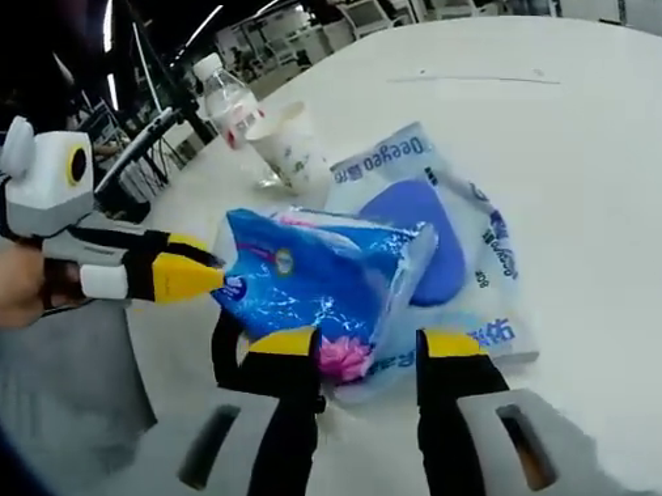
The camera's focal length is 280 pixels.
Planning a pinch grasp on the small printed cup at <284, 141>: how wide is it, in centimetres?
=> I'd put it at 5.5 cm.
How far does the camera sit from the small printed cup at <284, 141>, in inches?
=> The depth is 9.6 in.
